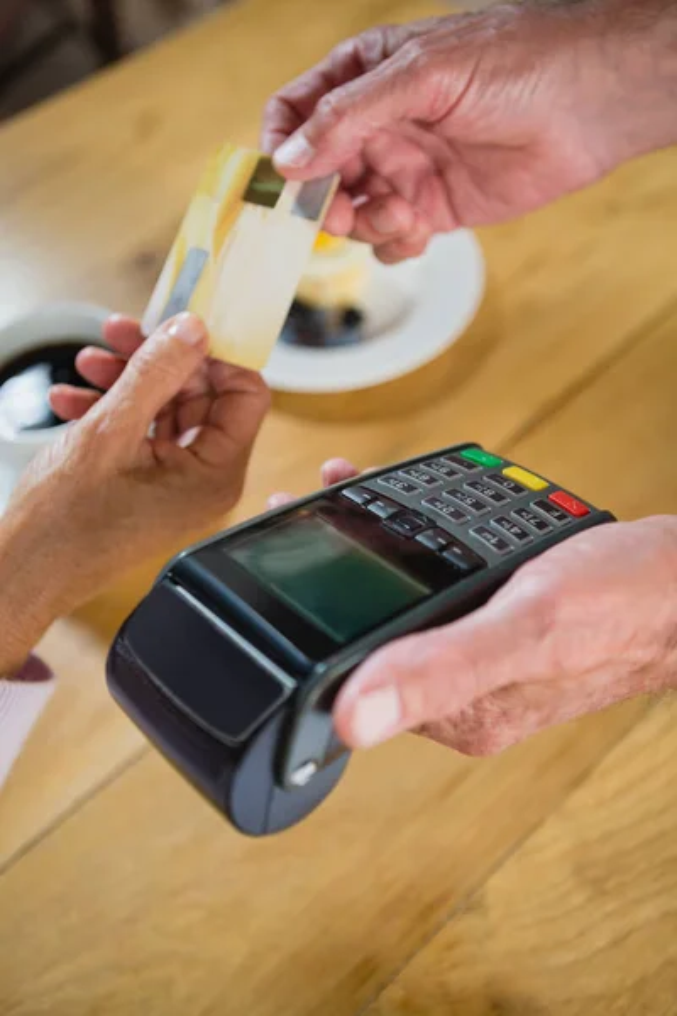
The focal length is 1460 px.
Am I right that the gold credit card @ 241,254 is wider than 30 millimetres? yes
What is the longest dimension of the gold credit card @ 241,254 (mm)? Roughly is fine. 83
What's the camera's distance to the payment terminal @ 320,617 (mm)? Roughly is fine. 438
For my lab report, what is the width of the payment terminal @ 320,617 (mm)? Roughly is fine. 78
how long is the thing, the card reader keypad @ 467,507
Answer in mm. Roughly is fine. 83
How much distance separates the camera from the gold credit card @ 241,254 (mm)? Roughly is fine. 600
